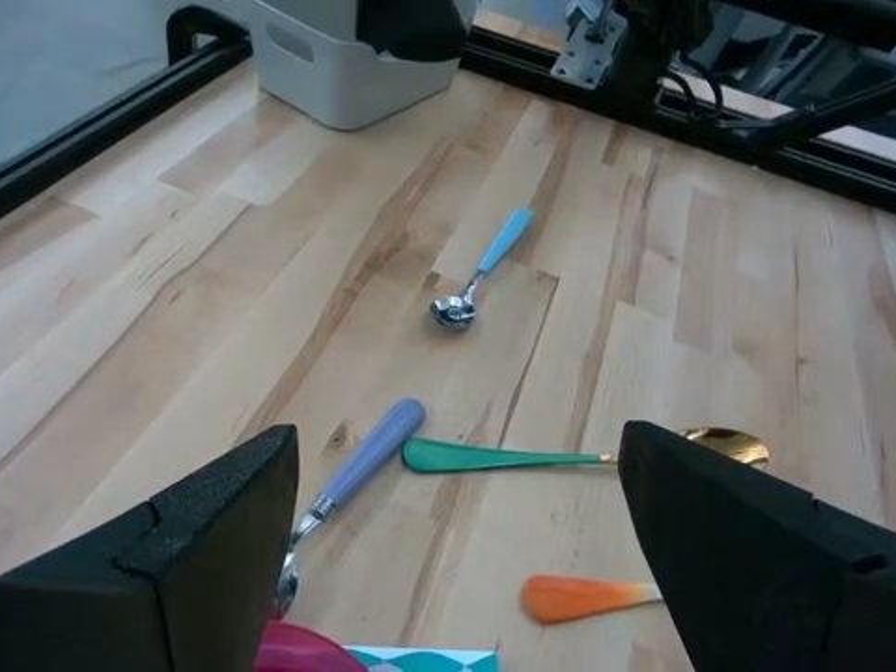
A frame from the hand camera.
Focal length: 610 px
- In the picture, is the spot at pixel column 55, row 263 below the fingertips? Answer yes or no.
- no
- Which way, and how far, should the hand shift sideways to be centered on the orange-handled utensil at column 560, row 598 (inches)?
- 2.5 in to the right
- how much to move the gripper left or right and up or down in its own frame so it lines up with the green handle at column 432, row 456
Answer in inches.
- 0.1 in to the right, 4.5 in down
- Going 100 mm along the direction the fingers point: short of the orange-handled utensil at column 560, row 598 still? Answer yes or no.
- yes
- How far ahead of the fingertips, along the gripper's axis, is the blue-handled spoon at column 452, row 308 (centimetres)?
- 28.0 cm
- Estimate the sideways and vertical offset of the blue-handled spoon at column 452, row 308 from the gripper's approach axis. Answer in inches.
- 0.7 in to the right, 2.3 in down
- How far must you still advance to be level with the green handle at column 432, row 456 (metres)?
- 0.192 m
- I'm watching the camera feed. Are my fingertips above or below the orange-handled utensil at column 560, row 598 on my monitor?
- above
